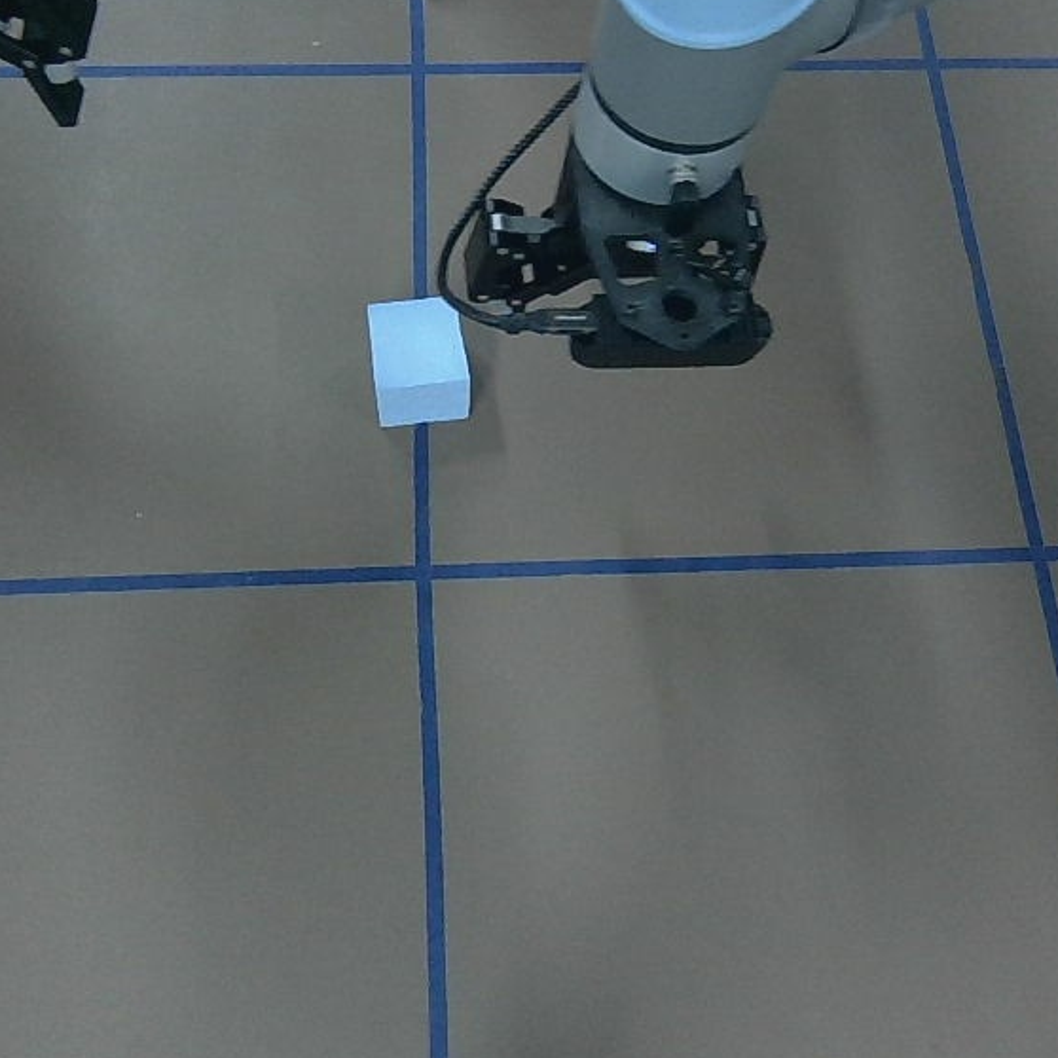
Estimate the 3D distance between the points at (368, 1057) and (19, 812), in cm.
24.4
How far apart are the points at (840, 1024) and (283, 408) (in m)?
0.506
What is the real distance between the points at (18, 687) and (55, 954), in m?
0.155
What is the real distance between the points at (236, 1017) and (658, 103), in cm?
54.7
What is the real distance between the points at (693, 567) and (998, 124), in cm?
44.4
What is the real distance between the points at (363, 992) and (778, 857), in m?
0.252
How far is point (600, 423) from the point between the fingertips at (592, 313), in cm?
16.0
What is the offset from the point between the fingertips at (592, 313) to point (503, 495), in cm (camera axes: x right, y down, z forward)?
-5.1, 11.0, 12.0
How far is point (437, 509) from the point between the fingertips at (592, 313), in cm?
19.0
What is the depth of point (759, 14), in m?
0.449
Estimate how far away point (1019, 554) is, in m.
0.858
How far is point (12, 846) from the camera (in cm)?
75.5
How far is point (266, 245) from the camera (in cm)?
92.7
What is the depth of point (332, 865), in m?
0.760
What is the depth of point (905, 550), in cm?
85.5
